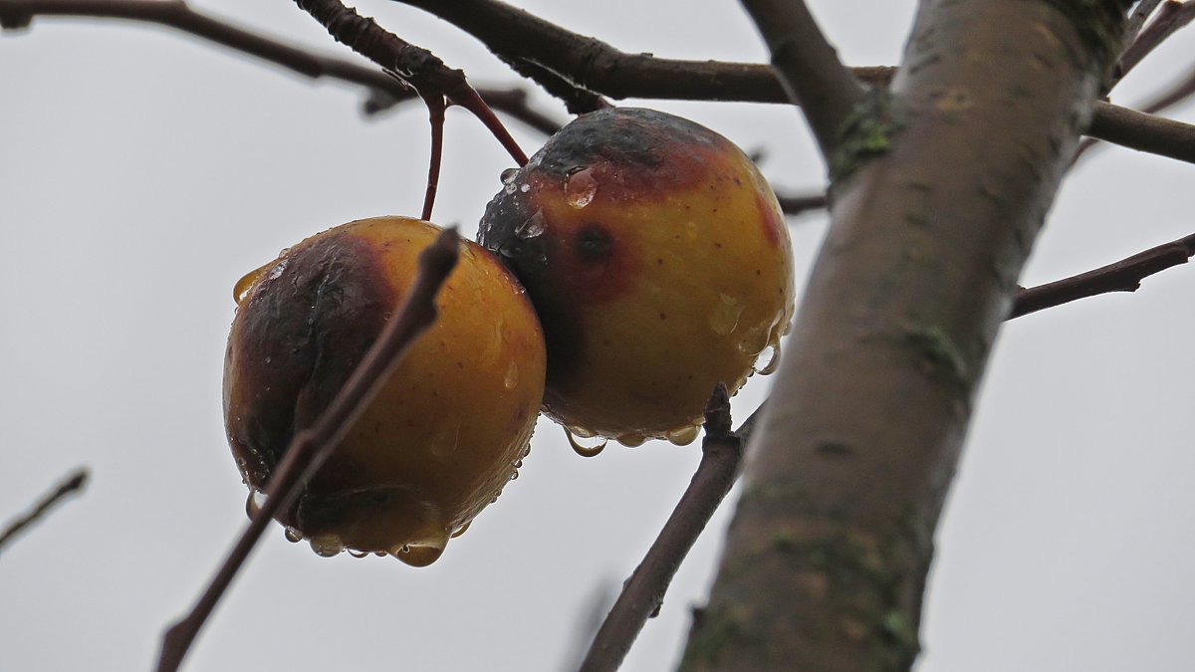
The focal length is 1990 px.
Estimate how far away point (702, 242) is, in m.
0.214
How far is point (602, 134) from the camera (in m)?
0.220
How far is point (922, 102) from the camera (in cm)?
15.8
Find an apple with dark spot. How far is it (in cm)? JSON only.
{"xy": [645, 271], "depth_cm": 21.3}
